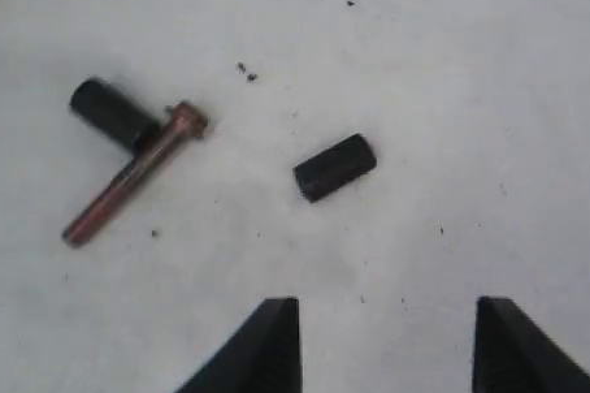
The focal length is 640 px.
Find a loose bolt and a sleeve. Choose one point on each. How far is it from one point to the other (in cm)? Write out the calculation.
Loose bolt: pixel (133, 177), depth ≈ 26.3 cm
Sleeve: pixel (112, 111), depth ≈ 26.6 cm
Offset in the image plane ≈ 2.9 cm
Depth offset = 26.6 - 26.3 = 0.3 cm
Straight-line distance = √(offset in the image plane² + depth offset²) = √(2.9² + 0.3²) = 2.9 cm
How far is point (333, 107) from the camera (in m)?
0.293
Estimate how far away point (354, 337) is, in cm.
26.7
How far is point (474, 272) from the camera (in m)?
0.282
